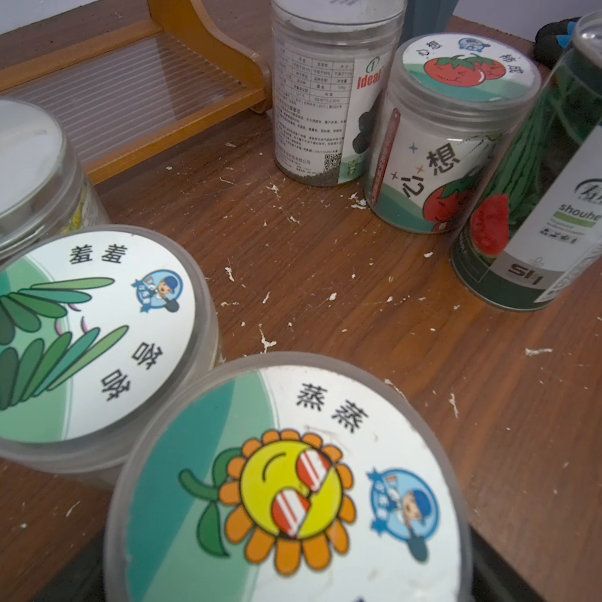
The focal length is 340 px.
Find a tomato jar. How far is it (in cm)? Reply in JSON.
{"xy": [463, 84], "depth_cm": 18.9}
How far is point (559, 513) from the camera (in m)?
0.165
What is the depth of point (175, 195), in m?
0.262
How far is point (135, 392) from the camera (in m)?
0.094
